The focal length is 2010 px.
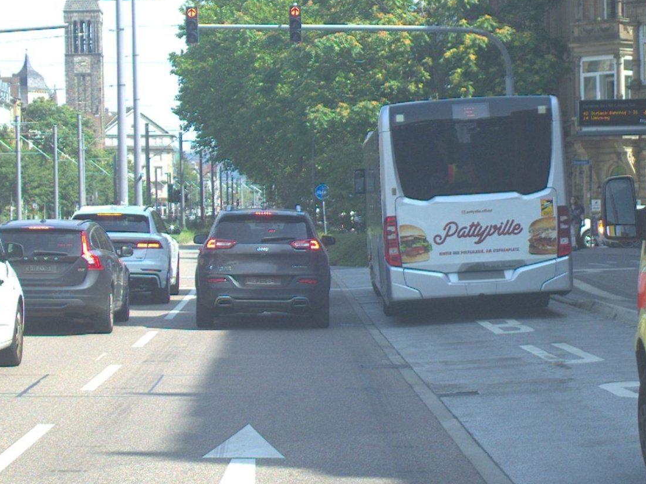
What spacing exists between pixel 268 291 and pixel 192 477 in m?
15.1

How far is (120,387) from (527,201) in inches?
401

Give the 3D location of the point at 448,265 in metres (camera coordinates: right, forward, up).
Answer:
(1.69, 26.99, -0.31)

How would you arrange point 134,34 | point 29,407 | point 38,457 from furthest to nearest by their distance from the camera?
point 134,34 > point 29,407 > point 38,457

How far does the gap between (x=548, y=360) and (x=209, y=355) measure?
13.5ft

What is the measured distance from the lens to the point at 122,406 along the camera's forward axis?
16.2 metres

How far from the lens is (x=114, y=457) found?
41.7ft

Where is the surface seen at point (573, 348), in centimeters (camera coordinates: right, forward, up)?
(269, 2166, -114)

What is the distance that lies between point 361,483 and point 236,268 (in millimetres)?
15359

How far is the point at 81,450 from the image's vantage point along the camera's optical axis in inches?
512

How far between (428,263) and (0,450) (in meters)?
14.4

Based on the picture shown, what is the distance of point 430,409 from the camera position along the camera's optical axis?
15.8 meters

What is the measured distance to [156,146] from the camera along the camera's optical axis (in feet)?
247

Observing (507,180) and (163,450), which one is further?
(507,180)

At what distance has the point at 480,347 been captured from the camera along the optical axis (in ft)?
74.1

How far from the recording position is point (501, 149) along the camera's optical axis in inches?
1060

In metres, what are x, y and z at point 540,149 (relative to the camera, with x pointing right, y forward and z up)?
(2.91, 26.96, 1.23)

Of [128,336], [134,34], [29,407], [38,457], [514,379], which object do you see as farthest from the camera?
[134,34]

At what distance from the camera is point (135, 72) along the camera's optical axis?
2573 inches

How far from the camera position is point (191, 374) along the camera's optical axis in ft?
63.7

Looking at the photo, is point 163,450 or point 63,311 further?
point 63,311

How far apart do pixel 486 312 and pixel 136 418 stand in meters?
14.9
